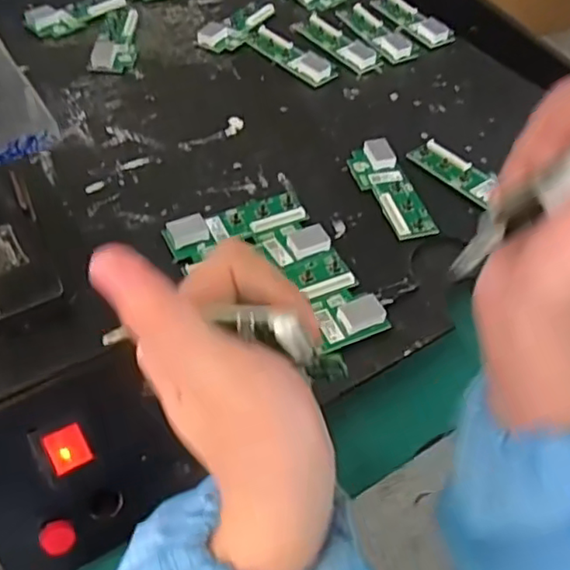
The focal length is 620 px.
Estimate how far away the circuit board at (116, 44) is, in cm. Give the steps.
Edge pixels: (121, 8), (121, 74)
True size: about 6.2 cm
Apparent size = 74 - 8 = 66 px
Depth = focal length * true size / apparent size = 620 * 6.2 / 66 = 58.2 cm
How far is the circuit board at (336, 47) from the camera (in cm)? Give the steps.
Edge pixels: (308, 20), (379, 68)
True size: about 8.4 cm
Apparent size = sqrt((379 - 308)^2 + (68 - 20)^2) = 86 px
Depth = focal length * true size / apparent size = 620 * 8.4 / 86 = 60.6 cm
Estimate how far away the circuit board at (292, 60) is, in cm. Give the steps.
Edge pixels: (253, 32), (332, 79)
True size: about 8.7 cm
Apparent size = sqrt((332 - 253)^2 + (79 - 32)^2) = 92 px
Depth = focal length * true size / apparent size = 620 * 8.7 / 92 = 58.6 cm
